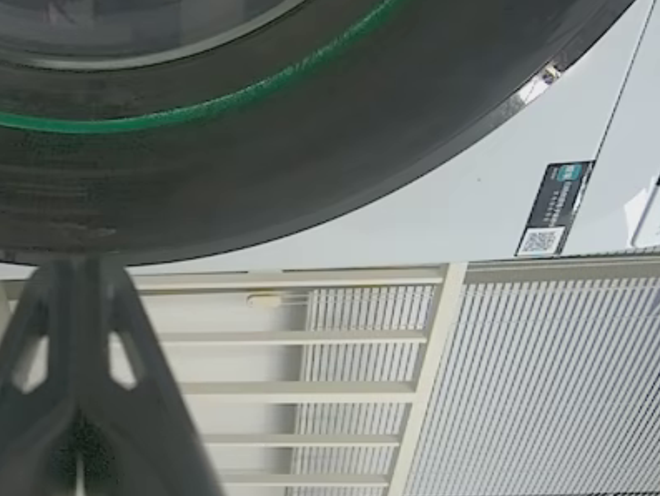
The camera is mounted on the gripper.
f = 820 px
Which is closer: pixel x=647, y=182, pixel x=210, y=213? Reply in plain English.
Answer:
The nearer one is pixel x=210, y=213.
Which is closer: pixel x=617, y=59, pixel x=137, y=102? Reply in plain English.
Answer:
The nearer one is pixel x=137, y=102.
Which is closer: pixel x=188, y=202, pixel x=526, y=213? Reply in plain English.
Answer:
The nearer one is pixel x=188, y=202.
Based on this photo, what's the distance between pixel x=617, y=59 and pixel x=188, y=202? Reply in plain English.
Answer:
Around 21.6 cm, point to point.
Give the 3D distance separating pixel x=210, y=213 and pixel x=647, y=182. Reply in plain English.
Answer:
About 24.8 cm apart.
Estimate the camera's range to pixel x=338, y=233. Reply in plain English.
Answer:
The camera is 48.1 cm from pixel x=338, y=233.
